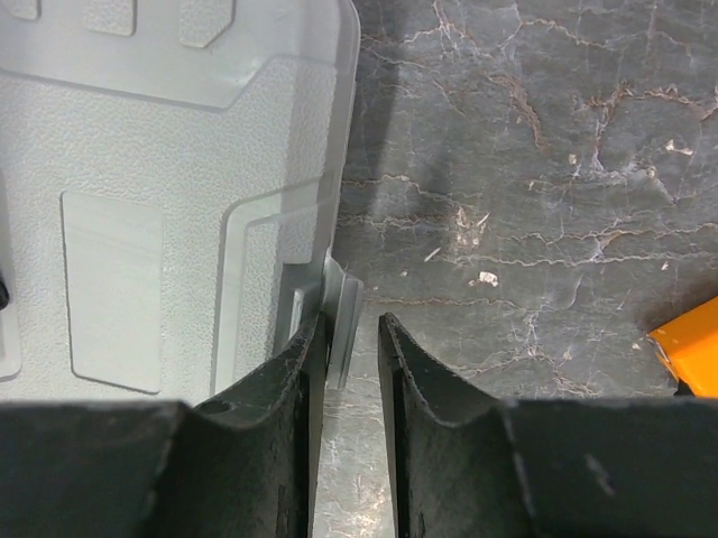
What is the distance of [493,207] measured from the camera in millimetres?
160

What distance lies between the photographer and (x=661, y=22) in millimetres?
137

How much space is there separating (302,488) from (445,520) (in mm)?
34

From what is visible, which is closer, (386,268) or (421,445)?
(421,445)

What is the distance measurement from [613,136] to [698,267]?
0.193 ft

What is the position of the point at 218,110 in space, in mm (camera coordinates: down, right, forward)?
(-41, -36, 112)

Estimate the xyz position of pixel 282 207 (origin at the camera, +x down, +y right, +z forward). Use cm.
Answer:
(-1.7, -2.0, 11.9)

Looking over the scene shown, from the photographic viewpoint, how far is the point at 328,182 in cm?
12.1

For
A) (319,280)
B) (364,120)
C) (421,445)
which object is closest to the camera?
(421,445)

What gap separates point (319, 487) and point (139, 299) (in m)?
0.129

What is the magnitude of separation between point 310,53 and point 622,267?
0.133 m

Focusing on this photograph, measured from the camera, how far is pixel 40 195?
0.415ft

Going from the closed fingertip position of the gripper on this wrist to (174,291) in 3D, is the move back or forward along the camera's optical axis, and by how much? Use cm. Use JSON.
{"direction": "back", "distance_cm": 1.8}

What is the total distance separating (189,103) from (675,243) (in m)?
0.168

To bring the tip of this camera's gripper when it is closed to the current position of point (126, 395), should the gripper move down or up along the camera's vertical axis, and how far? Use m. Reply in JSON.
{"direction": "down", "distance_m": 0.024}

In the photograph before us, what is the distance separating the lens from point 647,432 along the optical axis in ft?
0.109

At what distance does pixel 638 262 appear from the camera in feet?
0.526

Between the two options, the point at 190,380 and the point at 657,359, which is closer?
the point at 190,380

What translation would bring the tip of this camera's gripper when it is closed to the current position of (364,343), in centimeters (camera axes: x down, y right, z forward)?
(1.3, 0.5, 3.3)

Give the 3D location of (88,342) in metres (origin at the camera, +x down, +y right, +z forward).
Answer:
(0.023, -0.087, 0.141)

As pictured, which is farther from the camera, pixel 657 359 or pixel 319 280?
pixel 657 359

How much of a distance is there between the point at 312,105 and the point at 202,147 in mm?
31

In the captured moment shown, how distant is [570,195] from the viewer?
0.156m

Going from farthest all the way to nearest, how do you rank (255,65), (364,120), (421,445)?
(364,120)
(255,65)
(421,445)

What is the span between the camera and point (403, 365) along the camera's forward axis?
96 millimetres

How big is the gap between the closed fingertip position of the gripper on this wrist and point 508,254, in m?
0.065

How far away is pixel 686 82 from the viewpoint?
0.141m
